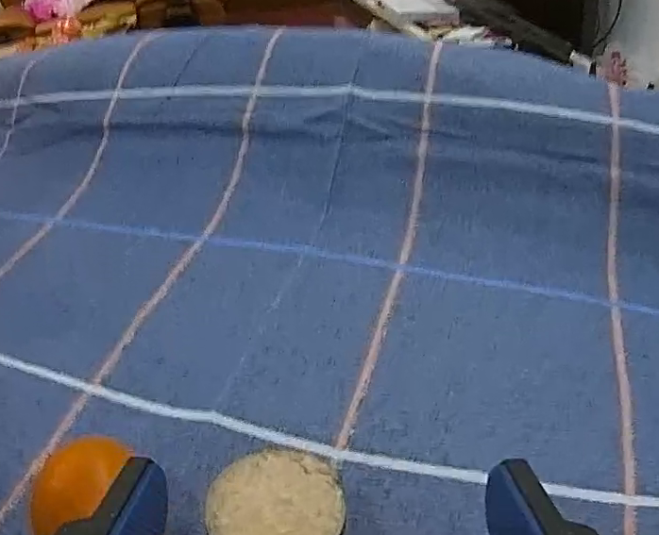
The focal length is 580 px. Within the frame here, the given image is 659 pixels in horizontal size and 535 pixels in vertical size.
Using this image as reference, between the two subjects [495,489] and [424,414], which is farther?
[424,414]

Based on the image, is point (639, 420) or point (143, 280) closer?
point (639, 420)

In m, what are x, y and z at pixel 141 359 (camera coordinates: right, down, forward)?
(-0.068, 0.032, 0.198)

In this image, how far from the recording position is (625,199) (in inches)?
9.21

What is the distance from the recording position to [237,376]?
19.1cm

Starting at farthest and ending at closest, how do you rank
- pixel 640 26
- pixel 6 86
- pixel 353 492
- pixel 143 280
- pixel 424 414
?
1. pixel 640 26
2. pixel 6 86
3. pixel 143 280
4. pixel 424 414
5. pixel 353 492

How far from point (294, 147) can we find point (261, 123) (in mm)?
23

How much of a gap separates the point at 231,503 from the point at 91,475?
1.46 inches

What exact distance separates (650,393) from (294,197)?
6.86 inches

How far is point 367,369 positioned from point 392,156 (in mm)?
113

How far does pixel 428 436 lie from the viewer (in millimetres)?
169

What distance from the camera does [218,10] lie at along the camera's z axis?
298.6 cm

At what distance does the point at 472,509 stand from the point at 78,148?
0.940ft

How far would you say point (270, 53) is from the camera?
0.977ft

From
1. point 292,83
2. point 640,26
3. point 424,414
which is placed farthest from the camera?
point 640,26

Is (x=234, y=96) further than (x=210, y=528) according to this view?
Yes

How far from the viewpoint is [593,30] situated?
1.297m

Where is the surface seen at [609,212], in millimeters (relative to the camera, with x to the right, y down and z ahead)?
(124, -26, 235)

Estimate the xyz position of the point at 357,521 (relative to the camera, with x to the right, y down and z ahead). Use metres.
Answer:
(0.008, 0.069, 0.147)

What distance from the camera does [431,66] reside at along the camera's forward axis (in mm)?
272

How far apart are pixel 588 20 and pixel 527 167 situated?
132.7 centimetres

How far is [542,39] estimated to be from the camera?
1.442 m

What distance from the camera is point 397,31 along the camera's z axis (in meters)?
1.926
